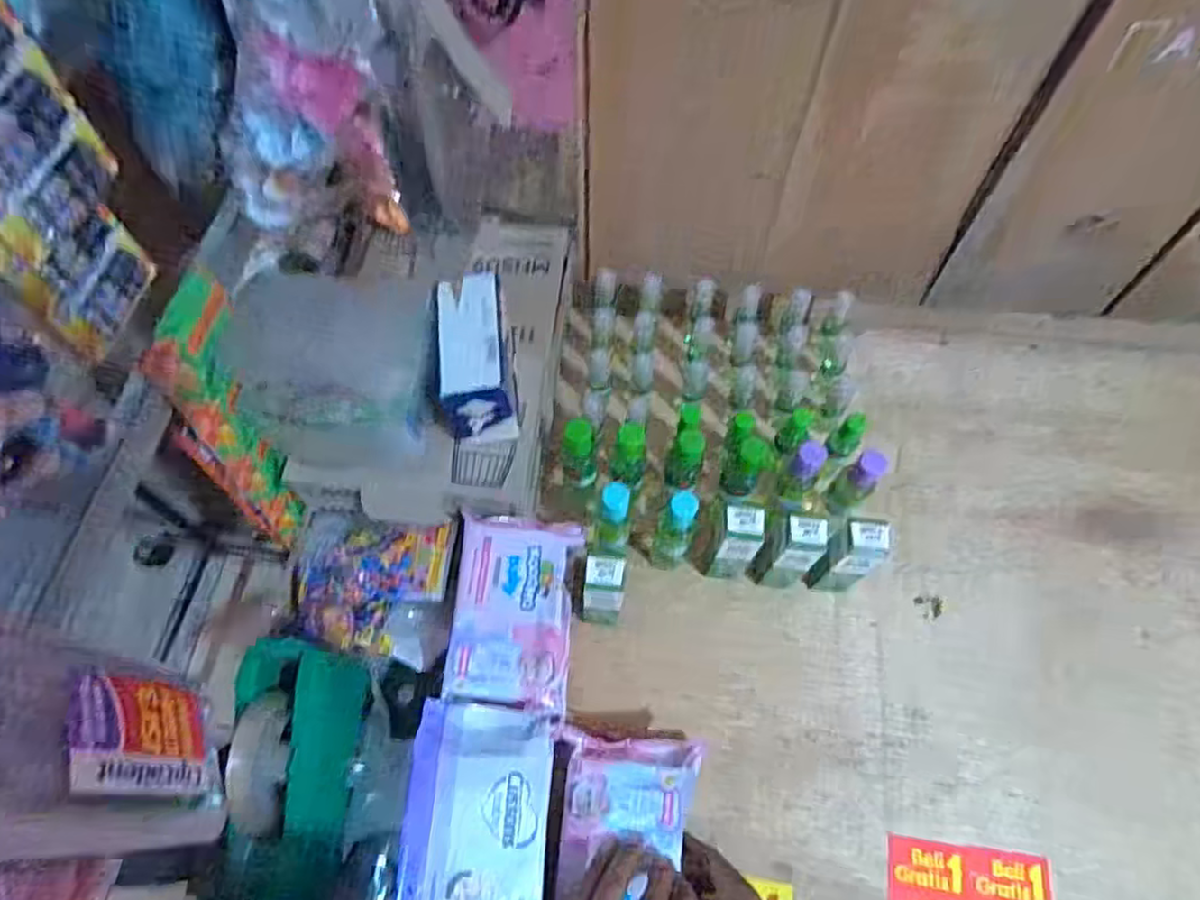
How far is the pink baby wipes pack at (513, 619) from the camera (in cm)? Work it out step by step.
Opposite edges: (530, 521), (506, 706)
Real size ≈ 15.1 cm
Size in the image = √((530 - 506)² + (706 - 521)²) = 187 px
Focal length ≈ 700 px
Distance from the camera = focal length × real size / size in the image = 700 × 15.1 / 187 = 56.5 cm
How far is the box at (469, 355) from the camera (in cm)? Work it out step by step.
Opposite edges: (461, 278), (481, 436)
Real size ≈ 13.1 cm
Size in the image = √((481 - 461)² + (436 - 278)²) = 159 px
Distance from the camera = focal length × real size / size in the image = 700 × 13.1 / 159 = 57.7 cm
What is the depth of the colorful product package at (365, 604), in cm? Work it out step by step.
Opposite edges: (293, 592), (446, 592)
Real size ≈ 13.2 cm
Size in the image = 446 - 293 = 153 px
Distance from the camera = focal length × real size / size in the image = 700 × 13.2 / 153 = 60.4 cm
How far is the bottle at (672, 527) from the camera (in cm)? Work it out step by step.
Opposite edges: (687, 488), (664, 567)
Real size ≈ 7.0 cm
Size in the image = √((687 - 664)² + (567 - 488)²) = 82 px
Distance from the camera = focal length × real size / size in the image = 700 × 7.0 / 82 = 59.8 cm
